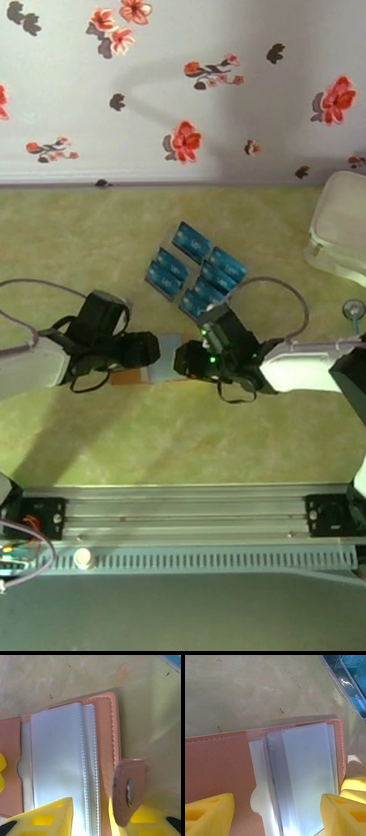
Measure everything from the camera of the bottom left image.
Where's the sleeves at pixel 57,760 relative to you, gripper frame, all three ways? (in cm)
left by 2.5, up by 1.4, forward by 2.8

